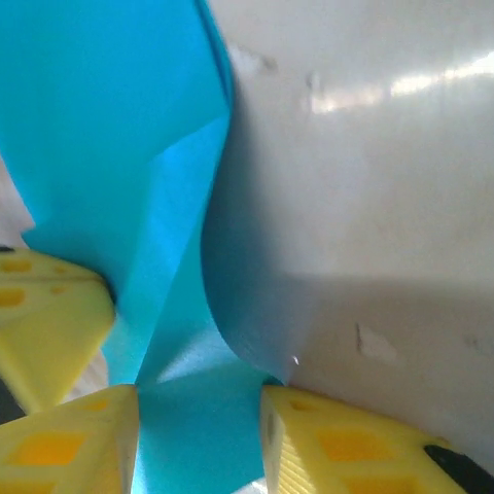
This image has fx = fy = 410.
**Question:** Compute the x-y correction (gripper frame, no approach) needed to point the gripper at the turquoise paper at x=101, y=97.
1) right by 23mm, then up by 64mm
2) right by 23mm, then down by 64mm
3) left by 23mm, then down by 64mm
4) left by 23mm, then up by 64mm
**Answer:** 4)

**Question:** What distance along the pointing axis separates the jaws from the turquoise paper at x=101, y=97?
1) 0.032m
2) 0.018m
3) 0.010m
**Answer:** 1)

